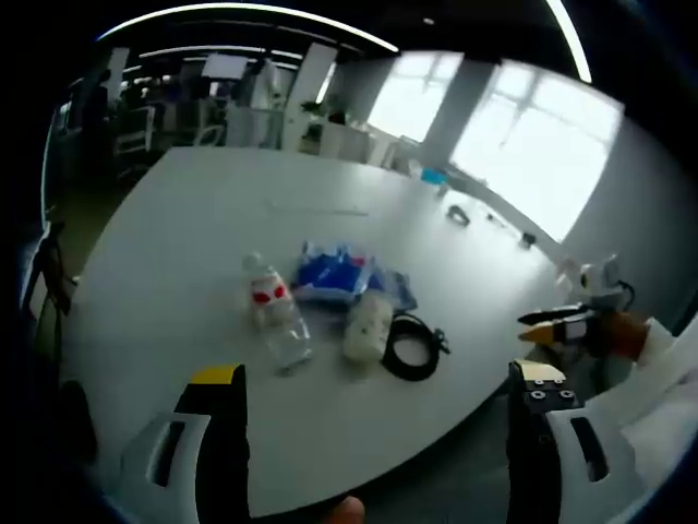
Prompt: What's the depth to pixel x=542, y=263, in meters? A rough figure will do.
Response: 1.22

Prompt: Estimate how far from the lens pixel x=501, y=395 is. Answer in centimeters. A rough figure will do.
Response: 33

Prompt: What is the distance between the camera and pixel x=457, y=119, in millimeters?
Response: 2469

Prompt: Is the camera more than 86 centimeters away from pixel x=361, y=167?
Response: yes

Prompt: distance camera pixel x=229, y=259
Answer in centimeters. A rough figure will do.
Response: 35

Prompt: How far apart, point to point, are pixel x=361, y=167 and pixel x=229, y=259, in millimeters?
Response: 970

